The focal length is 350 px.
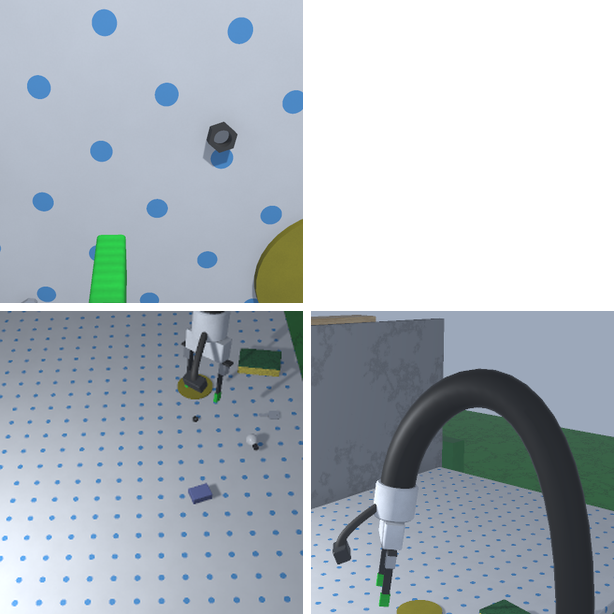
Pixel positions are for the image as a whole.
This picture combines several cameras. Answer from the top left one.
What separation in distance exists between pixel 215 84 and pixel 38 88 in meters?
0.087

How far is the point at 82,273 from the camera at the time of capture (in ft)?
0.680

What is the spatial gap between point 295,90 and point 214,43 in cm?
4.6

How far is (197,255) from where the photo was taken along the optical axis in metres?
0.204

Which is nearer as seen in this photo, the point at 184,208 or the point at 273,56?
the point at 273,56

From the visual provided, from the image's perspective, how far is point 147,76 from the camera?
0.558 ft

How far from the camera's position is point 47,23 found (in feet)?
0.528

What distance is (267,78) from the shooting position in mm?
172

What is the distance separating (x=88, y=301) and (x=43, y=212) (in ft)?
0.214

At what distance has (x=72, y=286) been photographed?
8.28 inches

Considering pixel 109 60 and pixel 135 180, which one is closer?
pixel 109 60

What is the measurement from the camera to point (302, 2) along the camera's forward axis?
16.1cm

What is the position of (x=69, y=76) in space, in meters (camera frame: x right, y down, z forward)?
(-0.040, -0.037, 0.169)

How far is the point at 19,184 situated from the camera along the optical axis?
187 millimetres

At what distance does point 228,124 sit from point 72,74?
0.082m

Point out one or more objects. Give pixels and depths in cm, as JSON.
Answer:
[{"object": "nut", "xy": [226, 144], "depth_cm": 17.8}, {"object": "coaster", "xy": [301, 263], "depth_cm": 20.3}]

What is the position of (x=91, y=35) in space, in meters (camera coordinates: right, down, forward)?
(-0.028, -0.055, 0.163)
